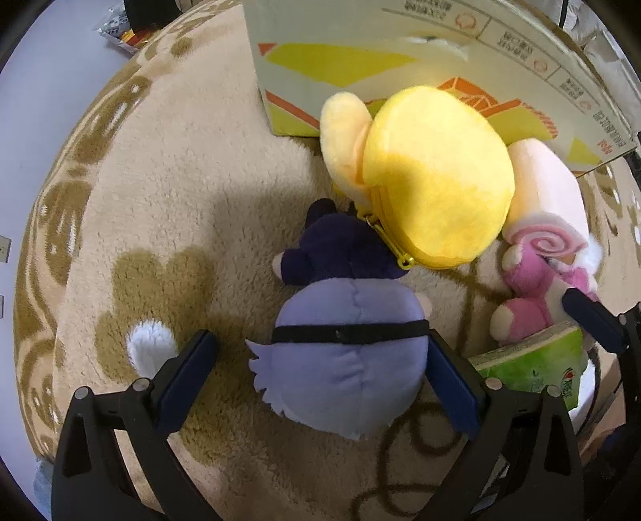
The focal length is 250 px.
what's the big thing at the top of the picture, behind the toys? a cardboard box with printed labels
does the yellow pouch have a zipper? yes, there's a yellow zipper along its lower edge.
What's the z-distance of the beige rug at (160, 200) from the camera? Approx. 126 millimetres.
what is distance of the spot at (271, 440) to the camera Approx. 103 millimetres.
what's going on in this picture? a two-fingered gripper is reaching over a beige patterned fuzzy cloth with some plush toys, a yellow zippered pouch, a green packet and a cardboard box on it.
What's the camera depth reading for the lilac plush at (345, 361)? Approx. 74 millimetres.
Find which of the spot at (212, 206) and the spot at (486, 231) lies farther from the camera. The spot at (212, 206).
